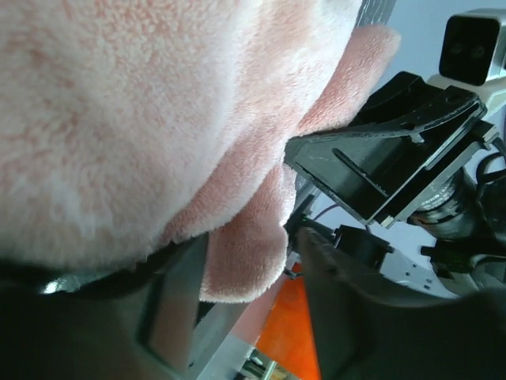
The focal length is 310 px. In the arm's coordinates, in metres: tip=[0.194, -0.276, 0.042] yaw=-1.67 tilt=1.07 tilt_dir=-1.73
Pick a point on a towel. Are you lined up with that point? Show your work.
Towel: at (152, 112)
Where the gripper would land if it went straight down: (238, 227)
Offset right in the image ≈ -0.018 m
Offset up in the image ≈ 0.075 m
Image right, in the arm's axes = (cos(yaw), sin(yaw)) = (cos(-1.67), sin(-1.67)) = (-0.099, -0.995)
Image up, in the arm's axes = (-sin(yaw), cos(yaw)) = (0.995, -0.099)
Move = offset right · image right + offset up · image up = -0.018 · (-0.099, -0.995) + 0.075 · (0.995, -0.099) = (0.076, 0.010) m
Goal = tip + move = (0.194, -0.276) + (0.076, 0.010) = (0.270, -0.266) m
Distance to move = √(0.076² + 0.010²) = 0.077 m
Lined up (within 0.02 m)? 0.077 ≥ 0.02, so no
